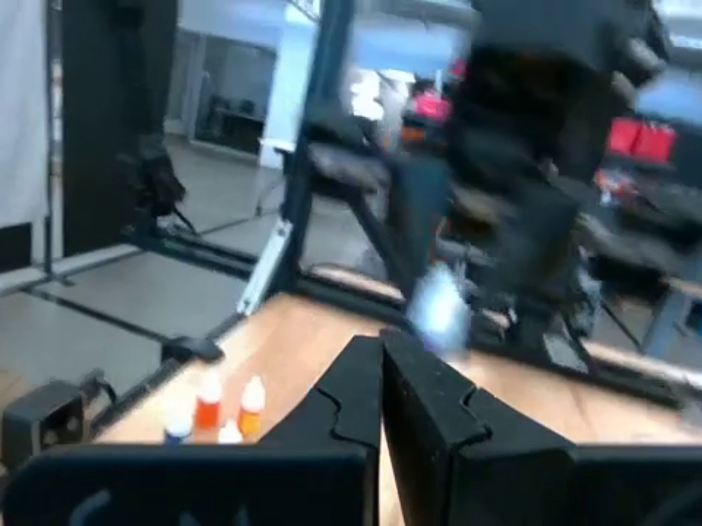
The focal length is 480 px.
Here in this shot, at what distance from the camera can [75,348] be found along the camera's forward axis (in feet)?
5.96

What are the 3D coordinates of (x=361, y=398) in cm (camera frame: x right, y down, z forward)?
(0.2, 2.0, 7.1)

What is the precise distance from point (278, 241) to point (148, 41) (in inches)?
98.99

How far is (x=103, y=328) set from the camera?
6.621 ft

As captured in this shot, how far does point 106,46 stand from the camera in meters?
2.35

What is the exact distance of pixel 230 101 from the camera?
4.48 metres

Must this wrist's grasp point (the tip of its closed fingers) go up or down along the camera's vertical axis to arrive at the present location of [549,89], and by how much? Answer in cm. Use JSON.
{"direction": "up", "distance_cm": 8.7}

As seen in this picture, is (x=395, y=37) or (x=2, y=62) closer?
(x=2, y=62)

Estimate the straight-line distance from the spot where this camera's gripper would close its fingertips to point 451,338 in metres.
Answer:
0.05

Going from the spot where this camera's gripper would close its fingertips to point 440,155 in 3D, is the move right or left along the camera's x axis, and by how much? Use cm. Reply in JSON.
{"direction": "right", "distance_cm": 3.5}

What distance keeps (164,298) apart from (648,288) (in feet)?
8.12

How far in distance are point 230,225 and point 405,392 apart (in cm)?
346.5

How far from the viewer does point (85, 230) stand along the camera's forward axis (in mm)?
2573

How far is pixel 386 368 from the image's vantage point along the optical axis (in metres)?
0.09

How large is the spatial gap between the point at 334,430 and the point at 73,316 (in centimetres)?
235.8

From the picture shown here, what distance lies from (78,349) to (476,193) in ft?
6.51

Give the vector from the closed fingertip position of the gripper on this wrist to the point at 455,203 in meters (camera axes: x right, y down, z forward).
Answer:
(0.042, -0.047, 0.115)

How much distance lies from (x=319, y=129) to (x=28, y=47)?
7.805ft

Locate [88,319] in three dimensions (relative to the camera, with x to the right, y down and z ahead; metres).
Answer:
(-1.172, 0.251, 2.059)

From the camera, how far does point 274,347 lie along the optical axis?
552 millimetres

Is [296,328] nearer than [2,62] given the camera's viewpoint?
Yes

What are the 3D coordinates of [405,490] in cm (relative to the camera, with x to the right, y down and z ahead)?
(0.9, 3.9, 8.2)

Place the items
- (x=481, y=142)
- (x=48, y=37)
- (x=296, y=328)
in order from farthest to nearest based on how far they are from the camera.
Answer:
1. (x=48, y=37)
2. (x=296, y=328)
3. (x=481, y=142)

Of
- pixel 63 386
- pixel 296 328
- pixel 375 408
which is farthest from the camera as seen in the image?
pixel 296 328

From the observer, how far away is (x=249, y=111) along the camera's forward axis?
177.30 inches

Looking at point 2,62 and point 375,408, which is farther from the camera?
point 2,62

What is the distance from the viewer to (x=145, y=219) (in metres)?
0.73
